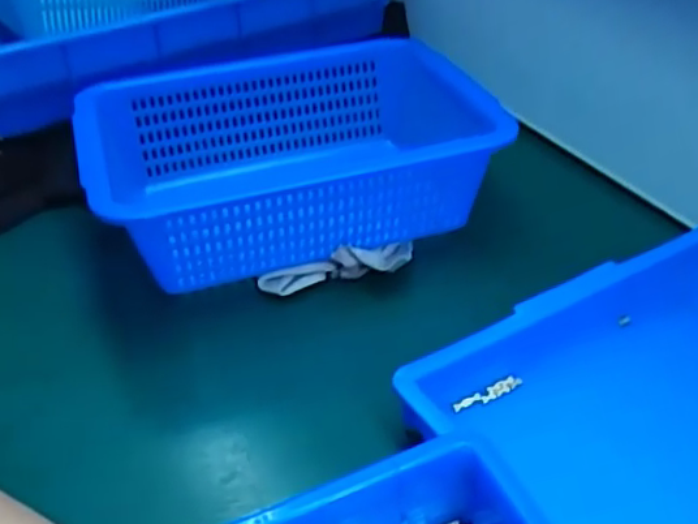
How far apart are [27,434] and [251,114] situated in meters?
0.33

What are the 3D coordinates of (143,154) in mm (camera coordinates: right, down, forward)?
(-180, -94, 710)

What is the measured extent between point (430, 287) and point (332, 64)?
0.23 metres

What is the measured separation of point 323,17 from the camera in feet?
2.66

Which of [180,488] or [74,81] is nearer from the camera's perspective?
[180,488]

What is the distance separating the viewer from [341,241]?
596 millimetres

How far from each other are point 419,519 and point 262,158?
411mm

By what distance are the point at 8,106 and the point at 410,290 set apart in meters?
0.38

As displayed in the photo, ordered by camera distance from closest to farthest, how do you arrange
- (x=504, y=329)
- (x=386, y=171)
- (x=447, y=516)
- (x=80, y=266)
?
(x=447, y=516) → (x=504, y=329) → (x=386, y=171) → (x=80, y=266)

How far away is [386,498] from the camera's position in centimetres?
41.4

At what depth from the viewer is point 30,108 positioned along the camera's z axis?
0.70 meters

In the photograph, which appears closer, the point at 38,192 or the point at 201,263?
the point at 201,263

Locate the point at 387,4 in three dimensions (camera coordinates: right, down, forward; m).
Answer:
(0.042, -0.279, 0.868)

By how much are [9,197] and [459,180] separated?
1.285 feet

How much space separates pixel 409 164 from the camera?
55.2 cm

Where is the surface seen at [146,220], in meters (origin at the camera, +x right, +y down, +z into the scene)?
(-0.128, -0.026, 0.514)

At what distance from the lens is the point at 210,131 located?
0.72m

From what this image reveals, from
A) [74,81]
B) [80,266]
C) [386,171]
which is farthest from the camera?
[74,81]

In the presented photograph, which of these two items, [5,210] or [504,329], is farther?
[5,210]

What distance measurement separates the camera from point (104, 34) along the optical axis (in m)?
0.69

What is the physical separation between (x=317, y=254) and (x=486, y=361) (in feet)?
0.53

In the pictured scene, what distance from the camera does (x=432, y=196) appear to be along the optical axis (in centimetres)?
58.4

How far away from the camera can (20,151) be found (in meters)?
0.73
